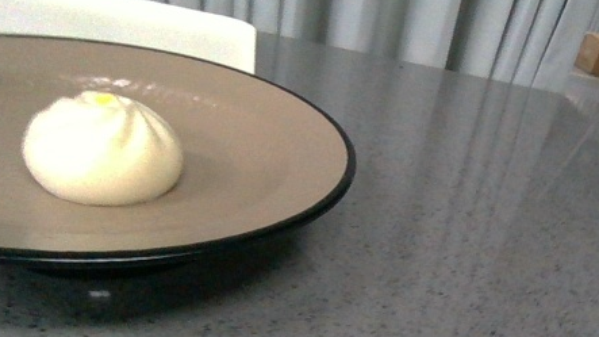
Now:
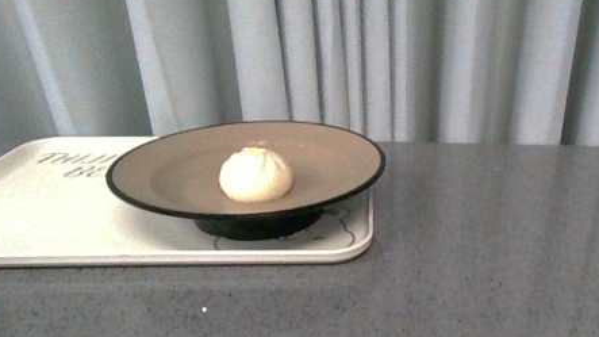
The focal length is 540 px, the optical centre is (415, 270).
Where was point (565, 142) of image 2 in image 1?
[450, 68]
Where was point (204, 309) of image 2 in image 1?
hidden
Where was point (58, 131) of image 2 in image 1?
out of view
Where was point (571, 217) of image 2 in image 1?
[450, 121]
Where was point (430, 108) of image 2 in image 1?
[320, 10]
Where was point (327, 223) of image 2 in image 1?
hidden
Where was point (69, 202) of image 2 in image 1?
out of view
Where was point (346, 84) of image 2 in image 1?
out of view
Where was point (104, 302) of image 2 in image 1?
out of view
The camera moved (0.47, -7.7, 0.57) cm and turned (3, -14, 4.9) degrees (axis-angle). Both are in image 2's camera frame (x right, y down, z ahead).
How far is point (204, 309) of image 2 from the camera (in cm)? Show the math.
In image 1: hidden, so can't triangulate
Depth ≈ 36.5 cm
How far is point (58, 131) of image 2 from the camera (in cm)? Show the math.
In image 1: out of view, so can't triangulate
Depth ≈ 67.5 cm
